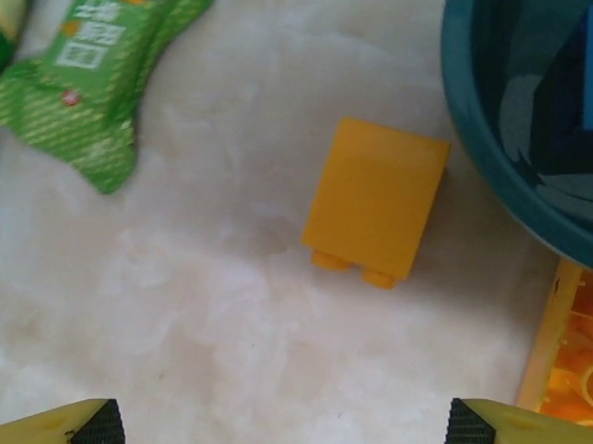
Sweeping your eyes across this photo in one direction, from which side, left or right, should you start so that the green snack packet at [94, 65] is seen before the orange lego at [375, 198]?
Answer:
left
Scanning this photo from top to bottom, which of the green snack packet at [94, 65] or the orange lego at [375, 198] do you reach last?
Answer:
the orange lego
Which of the orange lego at [375, 198] or the green snack packet at [94, 65] survives longer if the picture is cropped downward from its top?
Answer:
the orange lego
Which side of the green snack packet at [94, 65], right or left, should a spoon go if it must sit between the green snack packet at [94, 65] and the orange lego at [375, 198] in the picture?
Answer:
right
